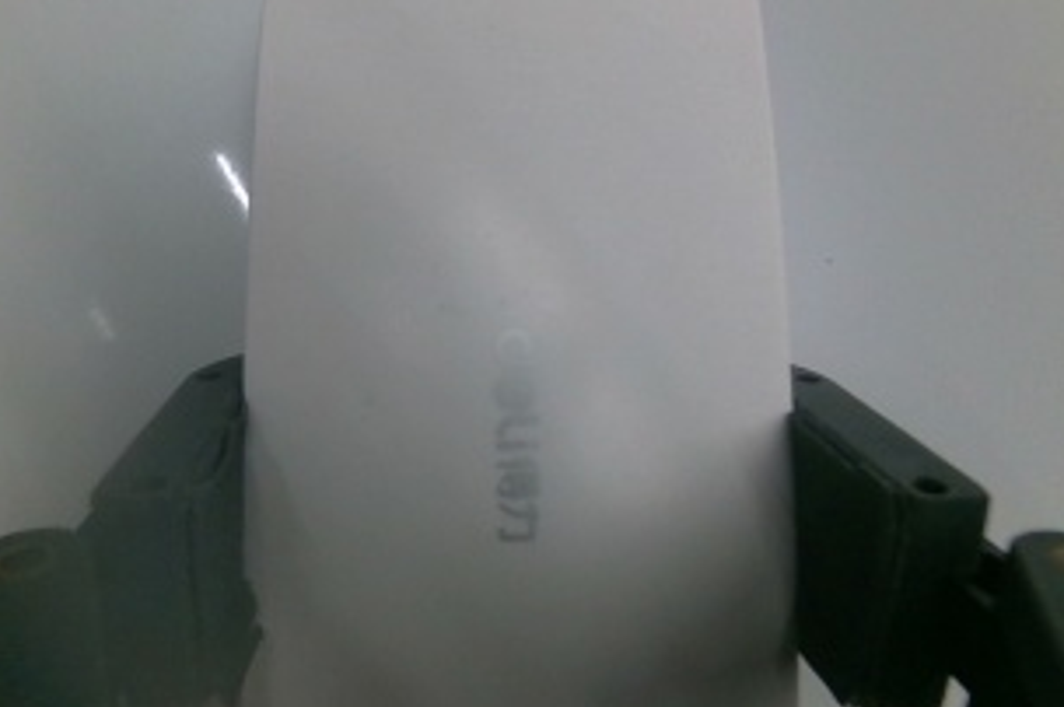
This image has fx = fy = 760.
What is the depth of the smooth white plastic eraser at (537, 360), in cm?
8.4
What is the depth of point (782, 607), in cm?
8.2
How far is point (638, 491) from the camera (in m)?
0.080
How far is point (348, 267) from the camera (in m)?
0.084
